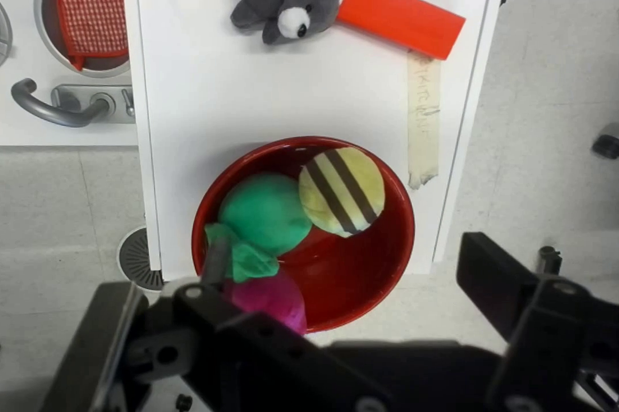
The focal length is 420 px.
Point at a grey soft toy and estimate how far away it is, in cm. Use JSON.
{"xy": [283, 18], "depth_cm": 25.2}
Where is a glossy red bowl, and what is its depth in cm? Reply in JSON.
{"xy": [352, 280], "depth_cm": 34.4}
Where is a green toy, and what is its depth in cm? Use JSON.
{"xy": [266, 214], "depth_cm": 27.5}
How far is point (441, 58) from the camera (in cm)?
29.2
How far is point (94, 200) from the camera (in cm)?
116.7
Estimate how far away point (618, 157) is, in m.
1.249
